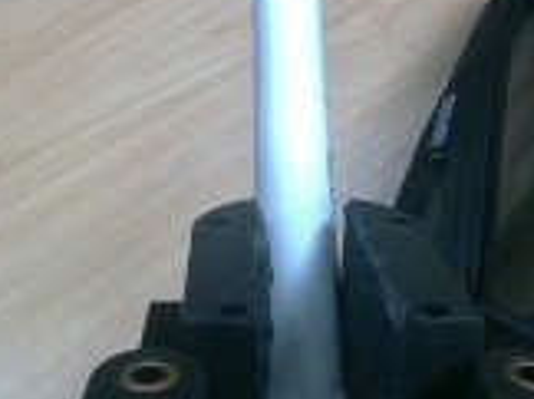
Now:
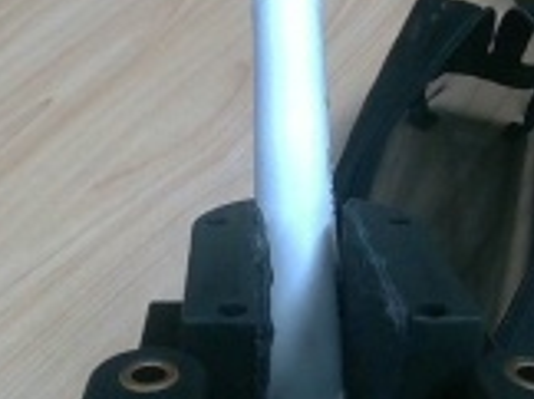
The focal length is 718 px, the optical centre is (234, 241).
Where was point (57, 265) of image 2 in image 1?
[165, 97]
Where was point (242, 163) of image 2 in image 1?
[361, 30]
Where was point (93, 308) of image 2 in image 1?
[198, 141]
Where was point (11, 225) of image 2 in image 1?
[122, 55]
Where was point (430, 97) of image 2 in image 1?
out of view
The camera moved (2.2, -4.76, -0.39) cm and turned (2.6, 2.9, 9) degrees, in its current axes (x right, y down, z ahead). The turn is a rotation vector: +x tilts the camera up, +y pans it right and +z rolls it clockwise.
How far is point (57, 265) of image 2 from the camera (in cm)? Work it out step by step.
Same point in image 1: (165, 97)
Lens distortion: small
Corrected for the turn = (165, 97) rotated by (-2.6, -2.9, -9) degrees = (110, 145)
Disparity in y = 145 − 265 = -120 px
Pixels from centre = 145 − 241 = -96 px
Depth = (focal length × move down − pixels from centre × move ahead) / disparity = (718 × (-4.76) − (-96) × (-0.39)) / (-120) = (-3417.68 − 37.44) / (-120) = -3455.12 / (-120) = 28.8 cm
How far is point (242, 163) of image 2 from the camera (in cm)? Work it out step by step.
Same point in image 1: (361, 30)
Lens distortion: small
Corrected for the turn = (361, 30) rotated by (-2.6, -2.9, -9) degrees = (291, 52)
Disparity in y = 52 − 163 = -111 px
Pixels from centre = 52 − 241 = -189 px
Depth = (focal length × move down − pixels from centre × move ahead) / disparity = (718 × (-4.76) − (-189) × (-0.39)) / (-111) = (-3417.68 − 73.71) / (-111) = -3491.39 / (-111) = 31.5 cm
